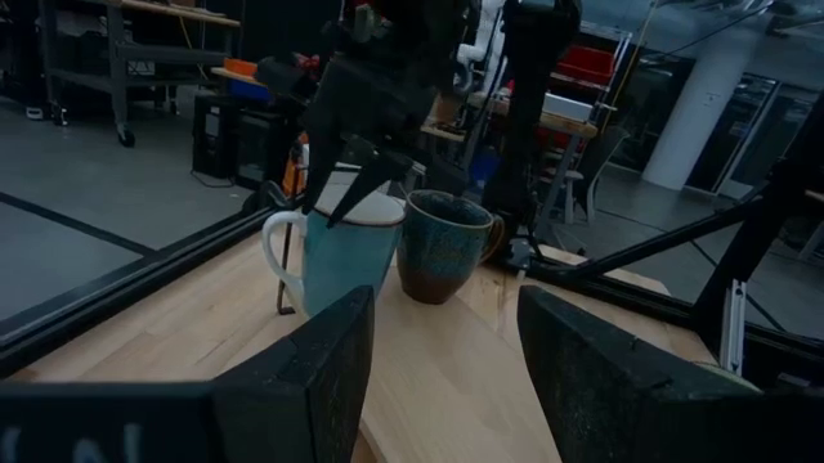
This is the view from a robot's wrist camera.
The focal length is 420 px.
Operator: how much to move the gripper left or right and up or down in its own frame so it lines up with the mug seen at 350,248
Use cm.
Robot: Left by 7.1 centimetres, then down by 8.9 centimetres.
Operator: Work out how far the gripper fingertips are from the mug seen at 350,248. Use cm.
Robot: 28.7 centimetres.
